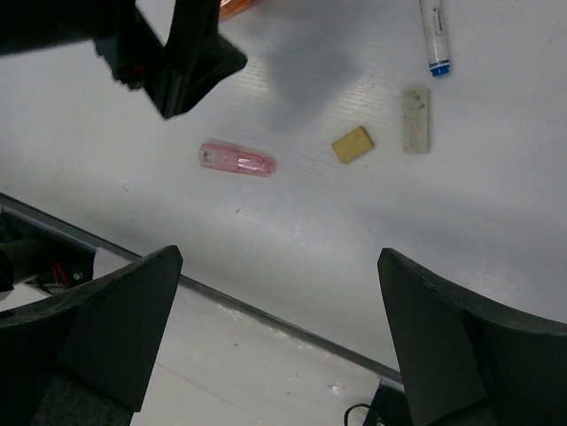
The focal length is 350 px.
Question: Straight-line distance, gripper fingertips to the white pen at 439,70? Report lengths in inches. Digits only.
Answer: 8.8

